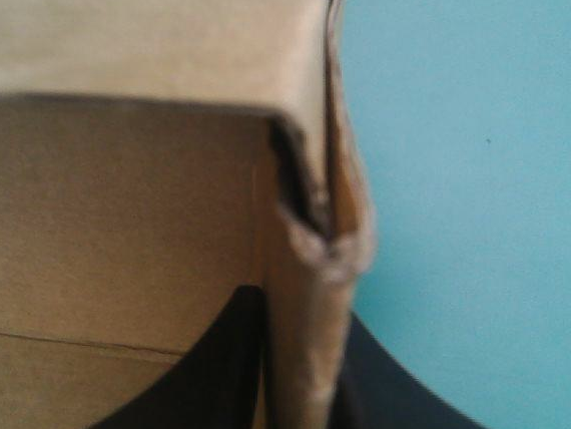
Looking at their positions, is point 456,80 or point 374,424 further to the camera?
point 456,80

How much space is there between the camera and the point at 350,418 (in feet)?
0.240

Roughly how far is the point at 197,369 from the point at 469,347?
179 mm

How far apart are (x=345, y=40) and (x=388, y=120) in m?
0.044

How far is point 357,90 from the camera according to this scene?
0.235m

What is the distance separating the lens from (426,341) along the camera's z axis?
0.230 meters

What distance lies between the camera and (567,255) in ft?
0.738

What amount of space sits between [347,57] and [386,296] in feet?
0.376

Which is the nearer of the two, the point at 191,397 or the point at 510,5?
the point at 191,397

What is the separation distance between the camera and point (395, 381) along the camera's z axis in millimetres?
81

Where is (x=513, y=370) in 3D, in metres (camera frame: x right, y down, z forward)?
(0.101, 0.069, 0.227)

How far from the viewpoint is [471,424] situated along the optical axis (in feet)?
0.228

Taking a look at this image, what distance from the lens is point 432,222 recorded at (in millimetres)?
231

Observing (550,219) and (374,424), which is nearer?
(374,424)

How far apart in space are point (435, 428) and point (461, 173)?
18.0 centimetres

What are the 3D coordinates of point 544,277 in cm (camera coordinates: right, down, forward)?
(11.6, 2.8, 22.6)

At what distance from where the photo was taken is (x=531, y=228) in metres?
0.227
